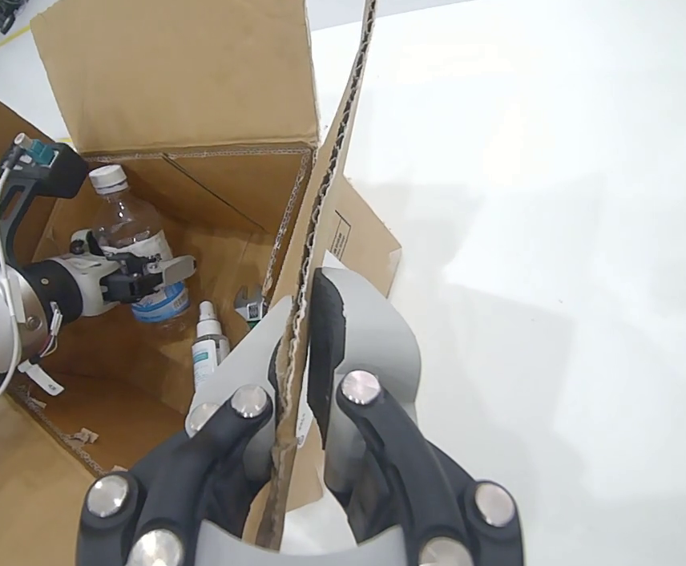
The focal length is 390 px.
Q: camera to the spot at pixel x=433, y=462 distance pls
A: Estimated at 0.072 m.
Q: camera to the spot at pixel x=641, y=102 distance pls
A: Estimated at 0.306 m.
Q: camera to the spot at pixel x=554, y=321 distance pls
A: Estimated at 0.287 m.
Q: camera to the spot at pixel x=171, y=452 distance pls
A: Estimated at 0.072 m.
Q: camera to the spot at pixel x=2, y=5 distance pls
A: Estimated at 3.620 m.
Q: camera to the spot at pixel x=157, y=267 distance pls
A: Estimated at 0.337 m.
